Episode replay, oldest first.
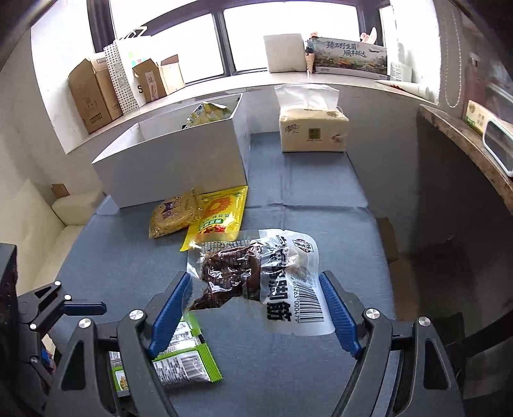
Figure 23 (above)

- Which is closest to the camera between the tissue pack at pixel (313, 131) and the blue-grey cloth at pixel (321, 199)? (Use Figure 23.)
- The blue-grey cloth
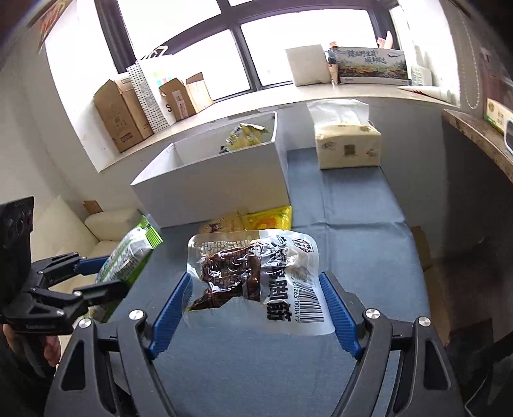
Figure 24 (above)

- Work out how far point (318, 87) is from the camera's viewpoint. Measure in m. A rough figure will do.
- 0.54 metres
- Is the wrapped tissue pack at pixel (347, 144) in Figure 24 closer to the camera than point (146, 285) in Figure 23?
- No
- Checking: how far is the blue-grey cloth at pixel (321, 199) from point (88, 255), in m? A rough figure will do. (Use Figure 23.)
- 0.42 metres
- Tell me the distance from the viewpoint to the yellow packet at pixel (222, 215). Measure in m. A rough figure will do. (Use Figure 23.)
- 0.25 metres
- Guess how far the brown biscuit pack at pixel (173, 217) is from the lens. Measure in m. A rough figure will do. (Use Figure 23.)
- 0.27 metres
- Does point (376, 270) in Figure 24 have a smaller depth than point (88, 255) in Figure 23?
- Yes
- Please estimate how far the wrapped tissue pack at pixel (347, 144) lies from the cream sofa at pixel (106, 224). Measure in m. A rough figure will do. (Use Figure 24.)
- 1.20 metres
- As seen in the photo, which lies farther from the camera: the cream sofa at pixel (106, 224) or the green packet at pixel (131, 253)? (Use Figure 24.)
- The cream sofa
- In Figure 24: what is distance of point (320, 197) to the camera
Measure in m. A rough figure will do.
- 0.32 metres
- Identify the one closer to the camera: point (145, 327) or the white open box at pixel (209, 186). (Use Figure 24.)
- Point (145, 327)
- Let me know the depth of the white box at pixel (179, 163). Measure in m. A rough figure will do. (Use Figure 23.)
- 0.28 metres
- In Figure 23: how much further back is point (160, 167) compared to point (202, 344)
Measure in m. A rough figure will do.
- 0.13 metres
